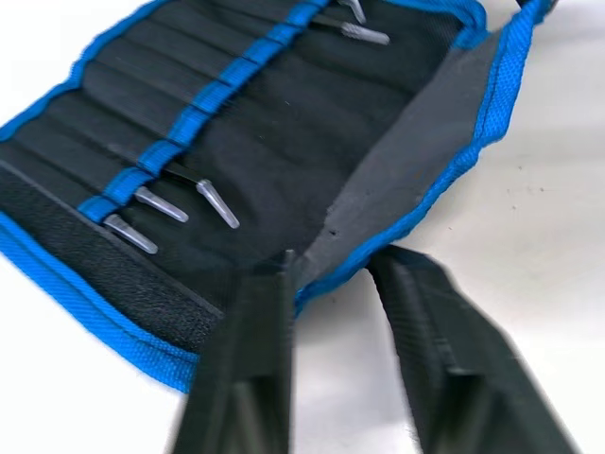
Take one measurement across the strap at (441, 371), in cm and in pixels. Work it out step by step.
Physical size ≈ 2.1 cm
Edge pixels: (406, 392), (503, 336)
Size in pixels = √((503 − 406)² + (392 − 336)²) = 112 px
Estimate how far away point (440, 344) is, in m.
0.061
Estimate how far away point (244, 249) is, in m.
0.121
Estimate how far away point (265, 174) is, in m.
0.136
